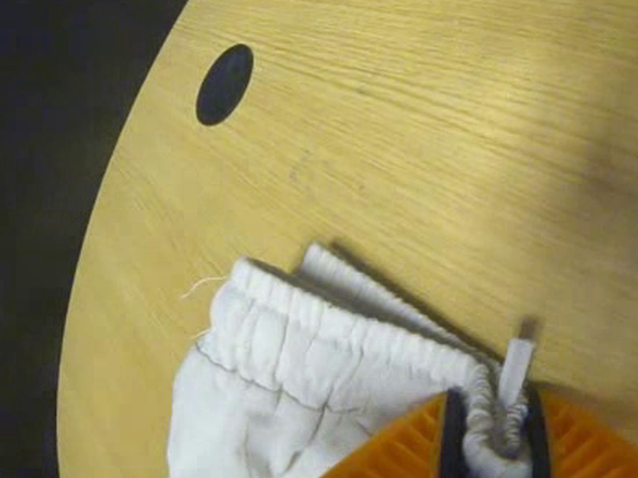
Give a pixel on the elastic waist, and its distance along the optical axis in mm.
(320, 349), 174 millimeters

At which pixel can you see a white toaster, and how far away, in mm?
This image doesn't seem to have a white toaster in it.

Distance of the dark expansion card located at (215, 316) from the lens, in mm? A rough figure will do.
I don't see the dark expansion card anywhere in the frame.

